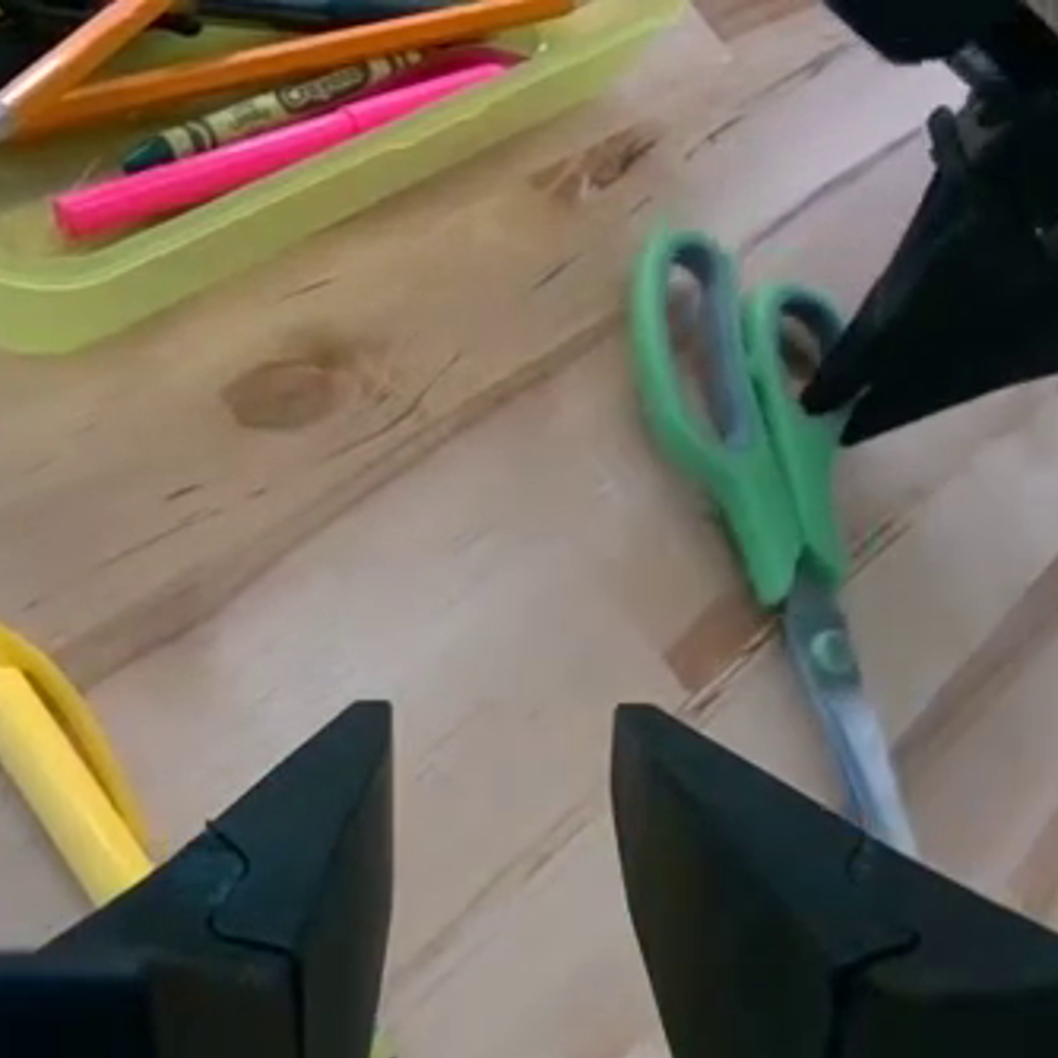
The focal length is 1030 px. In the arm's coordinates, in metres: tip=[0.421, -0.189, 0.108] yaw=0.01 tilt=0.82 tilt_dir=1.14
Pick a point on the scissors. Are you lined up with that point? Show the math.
Scissors: at (749, 445)
Spot straight below the gripper: (255, 858)
Gap right in the picture ~ 0.120 m
Gap up in the picture ~ 0.108 m
Picture right, in the arm's axes = (cos(yaw), sin(yaw)) = (cos(0.01), sin(0.01)) = (1.000, 0.010)
Picture up, in the arm's axes = (-sin(yaw), cos(yaw)) = (-0.010, 1.000)
Move = gap right * picture right + gap up * picture up = 0.120 * (1.000, 0.010) + 0.108 * (-0.010, 1.000) = (0.119, 0.109) m
New position = tip + move = (0.421, -0.189) + (0.119, 0.109) = (0.540, -0.080) m
Distance to move = sqrt(0.119**2 + 0.109**2) = 0.161 m
Lined up (within 0.02 m)? 0.161 >= 0.02, so no
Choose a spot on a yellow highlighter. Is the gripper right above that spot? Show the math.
Yellow highlighter: at (17, 695)
Spot straight below the gripper: (255, 858)
Gap right in the picture ~ -0.047 m
Gap up in the picture ~ 0.025 m
Picture right, in the arm's axes = (cos(yaw), sin(yaw)) = (cos(0.01), sin(0.01)) = (1.000, 0.010)
Picture up, in the arm's axes = (-sin(yaw), cos(yaw)) = (-0.010, 1.000)
Move = gap right * picture right + gap up * picture up = -0.047 * (1.000, 0.010) + 0.025 * (-0.010, 1.000) = (-0.047, 0.025) m
New position = tip + move = (0.421, -0.189) + (-0.047, 0.025) = (0.374, -0.164) m
Distance to move = sqrt((-0.047)**2 + 0.025**2) = 0.053 m
Lined up (within 0.02 m)? 0.053 >= 0.02, so no
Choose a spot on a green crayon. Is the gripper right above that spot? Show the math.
Green crayon: at (334, 90)
Spot straight below the gripper: (255, 858)
Gap right in the picture ~ 0.005 m
Gap up in the picture ~ 0.182 m
Picture right, in the arm's axes = (cos(yaw), sin(yaw)) = (cos(0.01), sin(0.01)) = (1.000, 0.010)
Picture up, in the arm's axes = (-sin(yaw), cos(yaw)) = (-0.010, 1.000)
Move = gap right * picture right + gap up * picture up = 0.005 * (1.000, 0.010) + 0.182 * (-0.010, 1.000) = (0.003, 0.182) m
New position = tip + move = (0.421, -0.189) + (0.003, 0.182) = (0.424, -0.007) m
Distance to move = sqrt(0.003**2 + 0.182**2) = 0.182 m
Lined up (within 0.02 m)? 0.182 >= 0.02, so no
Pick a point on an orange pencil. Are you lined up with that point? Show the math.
Orange pencil: at (109, 99)
Spot straight below the gripper: (255, 858)
Gap right in the picture ~ -0.046 m
Gap up in the picture ~ 0.159 m
Picture right, in the arm's axes = (cos(yaw), sin(yaw)) = (cos(0.01), sin(0.01)) = (1.000, 0.010)
Picture up, in the arm's axes = (-sin(yaw), cos(yaw)) = (-0.010, 1.000)
Move = gap right * picture right + gap up * picture up = -0.046 * (1.000, 0.010) + 0.159 * (-0.010, 1.000) = (-0.048, 0.159) m
New position = tip + move = (0.421, -0.189) + (-0.048, 0.159) = (0.373, -0.030) m
Distance to move = sqrt((-0.048)**2 + 0.159**2) = 0.166 m
Lined up (within 0.02 m)? 0.166 >= 0.02, so no
